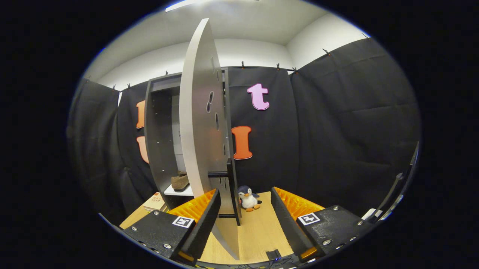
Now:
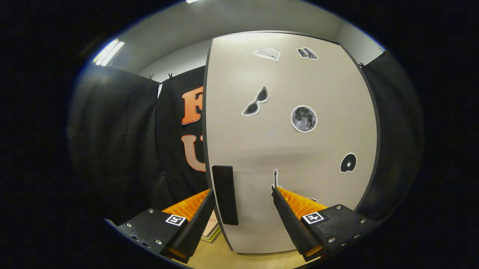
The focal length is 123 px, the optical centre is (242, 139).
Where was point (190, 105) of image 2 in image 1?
[143, 110]
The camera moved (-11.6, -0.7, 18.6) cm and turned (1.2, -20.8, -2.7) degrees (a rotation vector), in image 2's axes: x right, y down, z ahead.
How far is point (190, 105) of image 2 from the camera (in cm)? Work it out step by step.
Same point in image 1: (143, 110)
Lens distortion: too large to triangulate
Depth ≈ 78.0 cm
